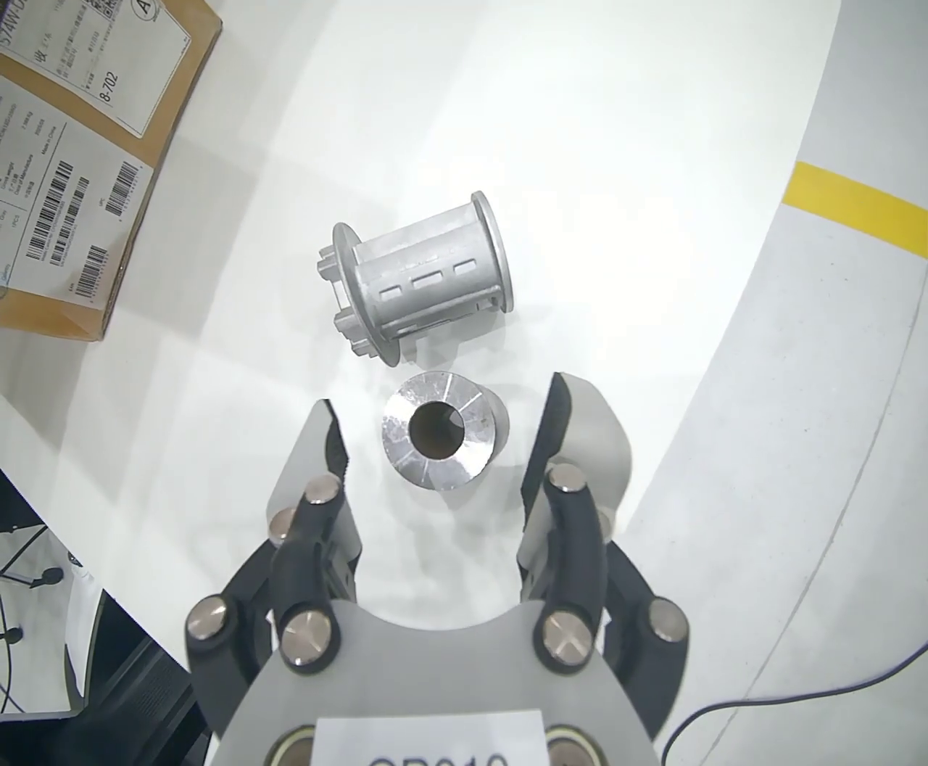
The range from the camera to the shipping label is 19.3 cm.
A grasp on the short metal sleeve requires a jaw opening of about 4.0 cm.
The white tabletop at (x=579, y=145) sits 15.7 cm from the camera.
